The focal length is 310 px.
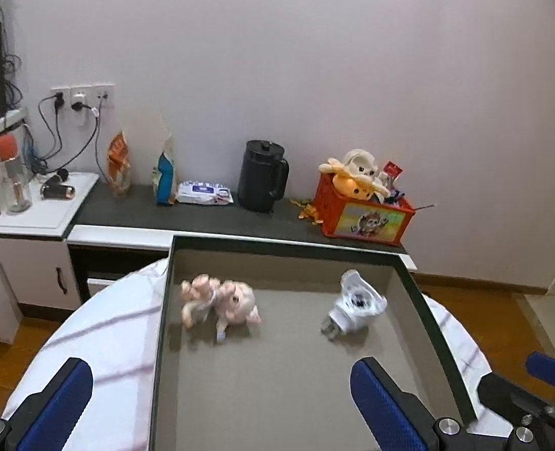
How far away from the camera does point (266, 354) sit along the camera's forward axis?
0.927 feet

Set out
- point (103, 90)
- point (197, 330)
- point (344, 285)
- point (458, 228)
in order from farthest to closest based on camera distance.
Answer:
point (458, 228)
point (103, 90)
point (344, 285)
point (197, 330)

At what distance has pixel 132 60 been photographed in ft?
2.806

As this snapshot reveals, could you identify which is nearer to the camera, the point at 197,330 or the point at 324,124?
the point at 197,330

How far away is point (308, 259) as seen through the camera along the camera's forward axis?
0.361 metres

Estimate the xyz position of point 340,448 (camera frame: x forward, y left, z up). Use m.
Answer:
(0.216, -0.064, -0.185)

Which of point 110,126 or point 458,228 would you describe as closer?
point 110,126

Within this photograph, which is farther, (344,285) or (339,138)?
(339,138)

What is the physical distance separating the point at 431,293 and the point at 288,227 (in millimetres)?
1107

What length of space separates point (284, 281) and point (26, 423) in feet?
1.066

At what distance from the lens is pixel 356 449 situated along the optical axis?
0.217 metres

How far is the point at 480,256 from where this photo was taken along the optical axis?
1666 millimetres

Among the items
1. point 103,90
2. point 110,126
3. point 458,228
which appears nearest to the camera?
point 103,90

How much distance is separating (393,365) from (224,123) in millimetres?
947

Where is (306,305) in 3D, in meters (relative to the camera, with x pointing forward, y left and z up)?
(0.351, -0.035, -0.090)

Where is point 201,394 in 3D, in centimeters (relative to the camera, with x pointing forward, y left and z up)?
(23.1, 6.1, -14.2)

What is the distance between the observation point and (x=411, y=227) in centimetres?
144.5

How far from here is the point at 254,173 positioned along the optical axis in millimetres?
1023

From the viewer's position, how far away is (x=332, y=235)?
108.1cm

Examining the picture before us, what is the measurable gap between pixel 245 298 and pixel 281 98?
90.1 cm

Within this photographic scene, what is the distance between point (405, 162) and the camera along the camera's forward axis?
1242 mm

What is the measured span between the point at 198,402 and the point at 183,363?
41 millimetres

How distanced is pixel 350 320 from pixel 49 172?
3.869 feet
